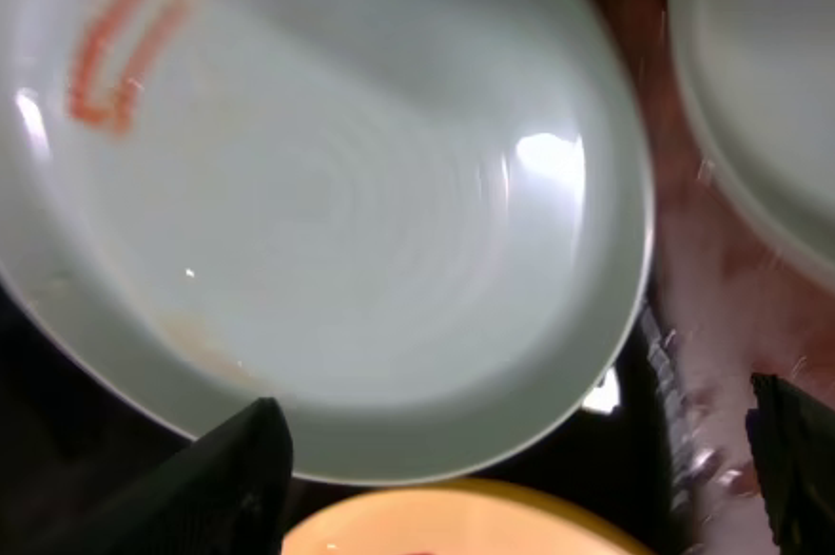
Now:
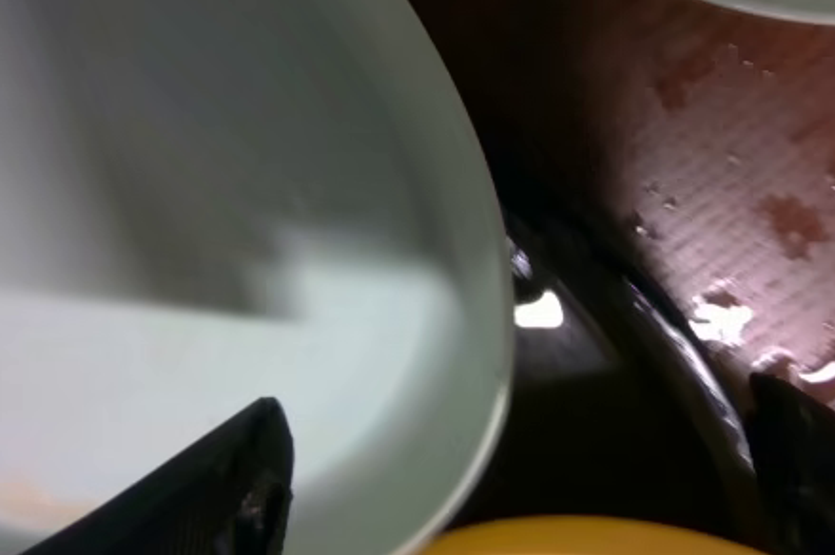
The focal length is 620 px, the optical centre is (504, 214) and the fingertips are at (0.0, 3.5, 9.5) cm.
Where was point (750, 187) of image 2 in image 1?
[749, 341]
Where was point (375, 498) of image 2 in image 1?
[448, 437]
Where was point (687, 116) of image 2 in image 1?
[732, 286]
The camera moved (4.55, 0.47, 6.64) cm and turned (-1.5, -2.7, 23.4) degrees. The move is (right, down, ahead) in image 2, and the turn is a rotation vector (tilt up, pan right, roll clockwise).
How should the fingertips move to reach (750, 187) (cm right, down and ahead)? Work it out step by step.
Match in image 1: (749, 341)
Lens distortion: small
Without the rotation = (749, 341) rotated by (1.5, 2.7, -23.4) degrees = (810, 212)
Disparity in x = 810 - 750 = 60 px
Pixels from centre = 810 - 504 = 306 px
Depth = (focal length * move right - pixels from centre * move ahead) / disparity = (620 * 4.55 - 306 * 6.64) / 60 = (2821 - 2031.84) / 60 = 789.16 / 60 = 13.2 cm
Right of the camera = (x - centre x) * depth / focal length = (750 - 504) * 13.2 / 620 = 5.2 cm
Down from the camera = (y - centre y) * depth / focal length = (187 - 214) * 13.2 / 620 = -0.6 cm
From the fingertips = (right, down, depth) - fingertips = (5.2, -0.6, 13.2) - (0.0, 3.5, 9.5) = (5.2, -4.1, 3.7) cm
Between the fingers? no
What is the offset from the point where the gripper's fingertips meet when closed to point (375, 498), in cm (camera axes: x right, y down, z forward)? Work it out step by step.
Match in image 1: (448, 437)
Lens distortion: small
Without the rotation = (448, 437) rotated by (1.5, 2.7, -23.4) degrees = (566, 417)
Disparity in x = 566 - 375 = 191 px
Pixels from centre = 566 - 504 = 62 px
Depth = (focal length * move right - pixels from centre * move ahead) / disparity = (620 * 4.55 - 62 * 6.64) / 191 = (2821 - 411.68) / 191 = 2409.32 / 191 = 12.6 cm
Right of the camera = (x - centre x) * depth / focal length = (375 - 504) * 12.6 / 620 = -2.6 cm
Down from the camera = (y - centre y) * depth / focal length = (498 - 214) * 12.6 / 620 = 5.8 cm
From the fingertips = (right, down, depth) - fingertips = (-2.6, 5.8, 12.6) - (0.0, 3.5, 9.5) = (-2.6, 2.3, 3.1) cm
Between the fingers? no
